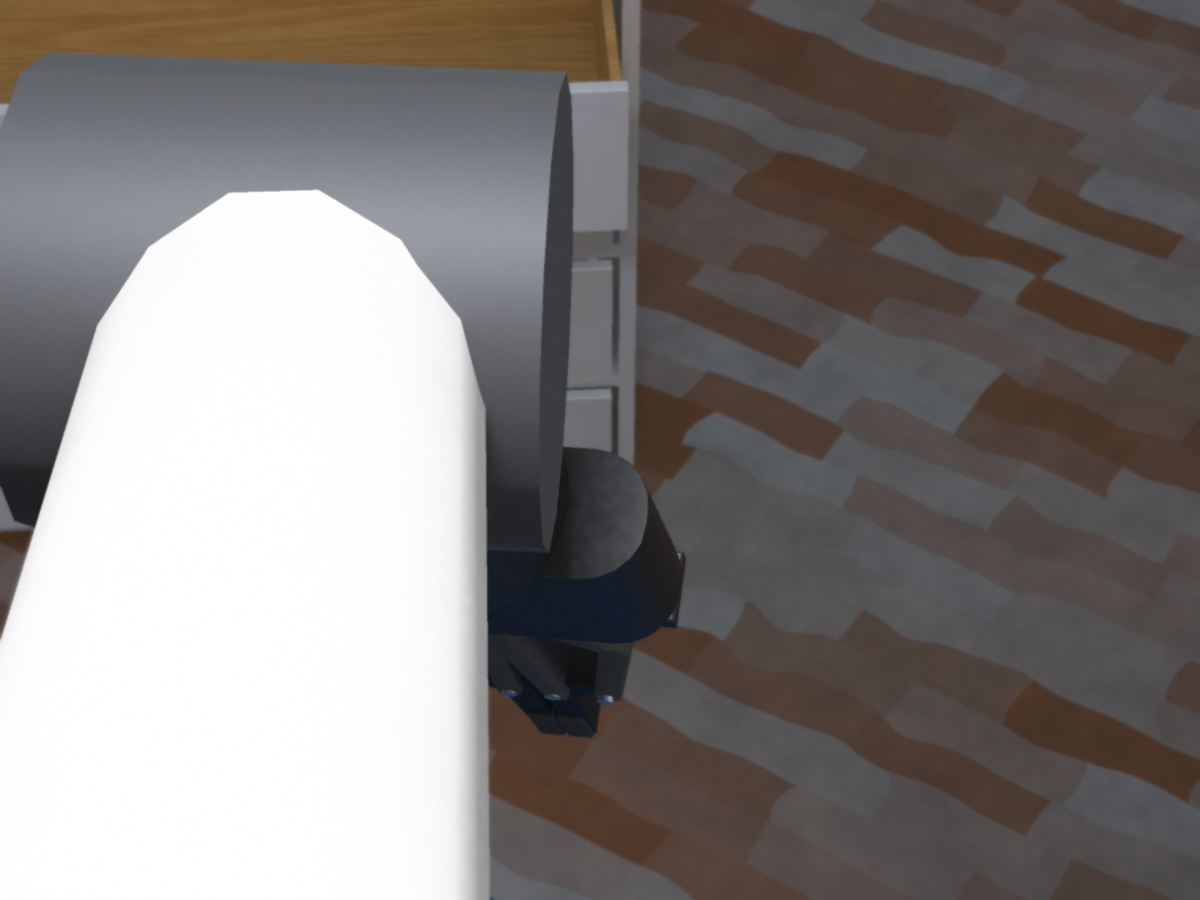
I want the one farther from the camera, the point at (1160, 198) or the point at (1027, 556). The point at (1160, 198), I'd say.
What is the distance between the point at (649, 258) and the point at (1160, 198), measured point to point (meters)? It's about 0.55 meters.
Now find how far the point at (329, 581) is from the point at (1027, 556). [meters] Roughly 2.10 meters.
